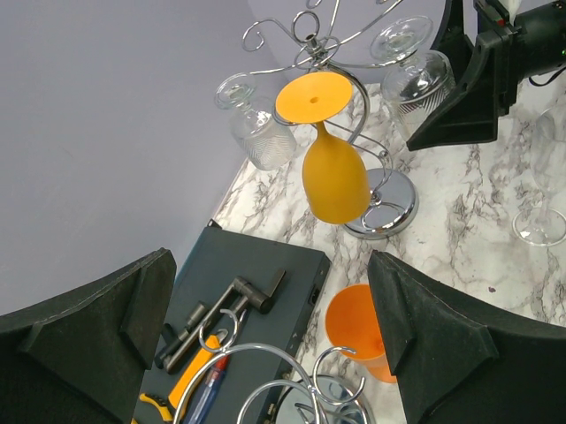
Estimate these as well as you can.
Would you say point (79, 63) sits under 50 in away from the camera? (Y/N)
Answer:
Y
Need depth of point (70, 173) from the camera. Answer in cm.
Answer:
Roughly 55.8 cm.
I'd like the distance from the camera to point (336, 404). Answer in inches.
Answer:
18.4 in.
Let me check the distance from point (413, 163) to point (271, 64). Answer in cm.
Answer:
The distance is about 49.2 cm.
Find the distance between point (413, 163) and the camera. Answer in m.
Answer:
Close to 0.657 m.
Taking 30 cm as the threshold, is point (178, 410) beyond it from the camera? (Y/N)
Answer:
Y
